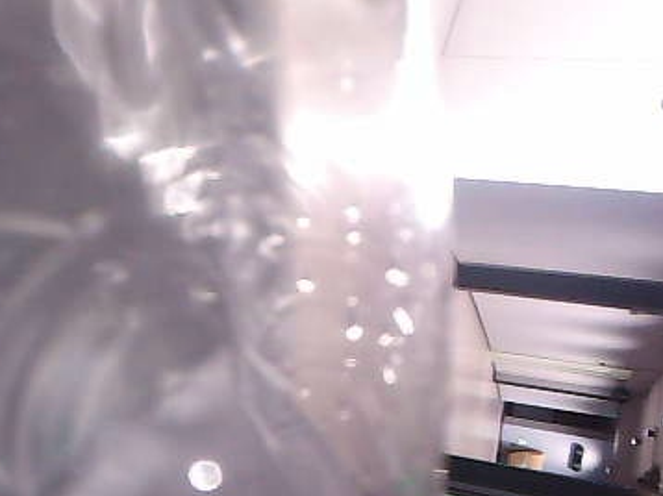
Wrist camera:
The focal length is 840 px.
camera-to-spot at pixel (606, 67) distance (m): 5.0
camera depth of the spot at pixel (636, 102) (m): 5.0
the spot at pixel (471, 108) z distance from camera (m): 5.2
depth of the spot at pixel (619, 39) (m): 5.1
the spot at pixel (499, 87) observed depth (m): 5.1
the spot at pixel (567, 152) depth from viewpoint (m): 5.0
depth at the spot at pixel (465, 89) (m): 5.2
